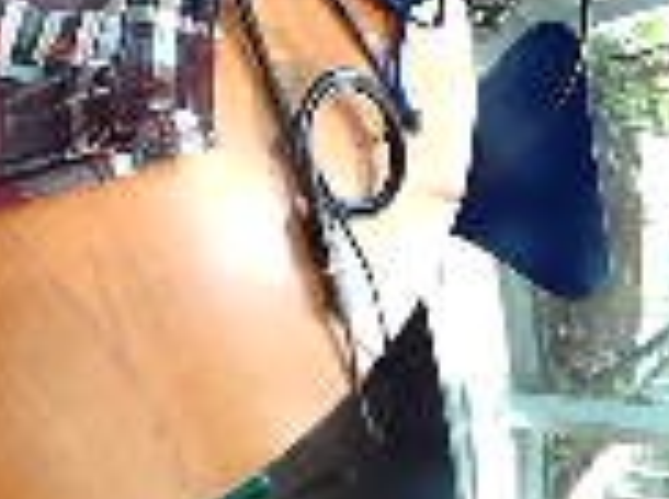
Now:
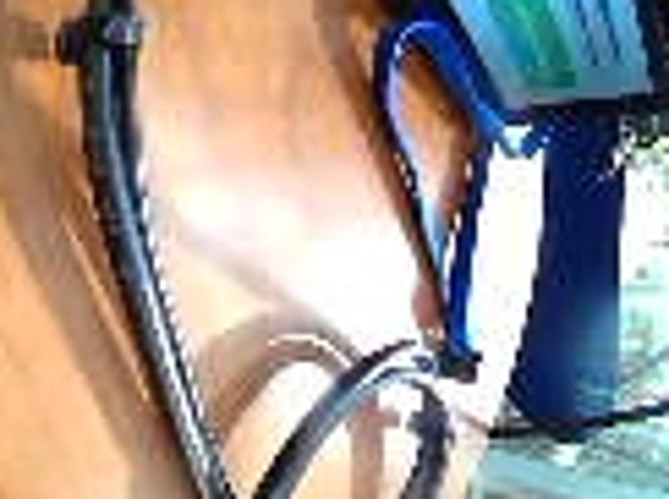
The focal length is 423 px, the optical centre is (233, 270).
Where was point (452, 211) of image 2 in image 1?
[389, 62]
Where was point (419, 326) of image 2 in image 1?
[374, 106]
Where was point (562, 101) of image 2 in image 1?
out of view
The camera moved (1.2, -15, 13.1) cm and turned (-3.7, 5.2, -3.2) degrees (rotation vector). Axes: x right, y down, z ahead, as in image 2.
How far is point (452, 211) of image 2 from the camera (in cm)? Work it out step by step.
Same point in image 1: (389, 62)
Lens distortion: too large to triangulate
Depth by eye ~ 16.4 cm
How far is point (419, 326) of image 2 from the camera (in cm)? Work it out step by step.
Same point in image 1: (374, 106)
Lens distortion: too large to triangulate
Depth by eye ~ 14.9 cm
